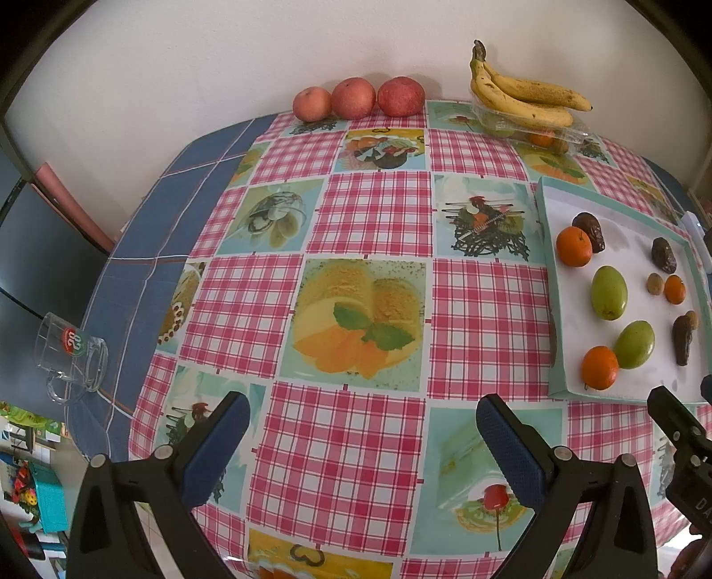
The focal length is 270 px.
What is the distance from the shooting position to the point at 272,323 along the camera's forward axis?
236mm

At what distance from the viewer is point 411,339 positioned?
21.1 cm

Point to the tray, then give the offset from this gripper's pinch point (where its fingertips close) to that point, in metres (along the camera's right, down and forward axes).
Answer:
[552, 285], offset (0.164, -0.058, 0.062)

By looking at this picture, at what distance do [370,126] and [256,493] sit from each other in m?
0.477

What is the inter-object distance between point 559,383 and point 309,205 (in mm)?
299

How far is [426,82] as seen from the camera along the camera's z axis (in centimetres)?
35.3

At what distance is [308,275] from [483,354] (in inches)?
6.60

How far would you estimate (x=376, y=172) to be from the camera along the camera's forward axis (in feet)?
0.968

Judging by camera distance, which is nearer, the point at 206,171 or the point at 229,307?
the point at 229,307

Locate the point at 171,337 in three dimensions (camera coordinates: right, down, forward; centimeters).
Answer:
(-20.9, 2.7, 25.0)

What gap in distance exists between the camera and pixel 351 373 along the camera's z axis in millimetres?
207

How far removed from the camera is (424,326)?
214 millimetres

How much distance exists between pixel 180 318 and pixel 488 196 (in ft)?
1.204

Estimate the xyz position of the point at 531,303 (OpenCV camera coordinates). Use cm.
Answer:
(14.9, -0.8, 20.4)

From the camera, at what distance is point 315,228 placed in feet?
0.905

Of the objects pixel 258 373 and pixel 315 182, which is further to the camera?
pixel 315 182

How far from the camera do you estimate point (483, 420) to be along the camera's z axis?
0.094 meters

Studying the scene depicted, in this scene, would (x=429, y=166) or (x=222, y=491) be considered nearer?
(x=222, y=491)
